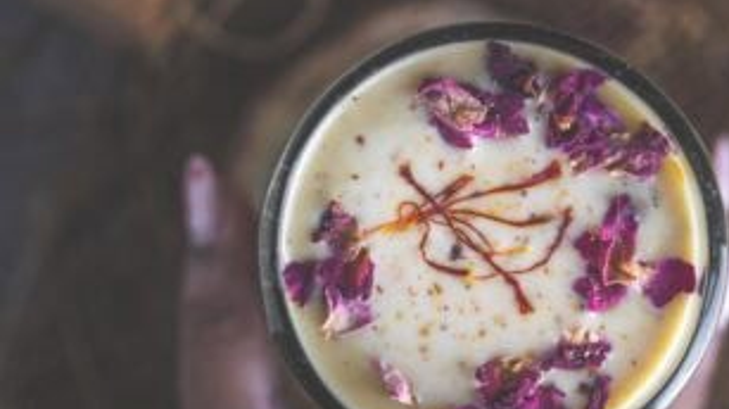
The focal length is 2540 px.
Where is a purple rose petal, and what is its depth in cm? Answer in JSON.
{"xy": [609, 255], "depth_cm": 40.6}
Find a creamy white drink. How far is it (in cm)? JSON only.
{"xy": [492, 250], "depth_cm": 40.6}
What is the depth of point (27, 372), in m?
0.519
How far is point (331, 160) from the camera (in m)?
0.414
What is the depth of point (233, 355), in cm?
47.4
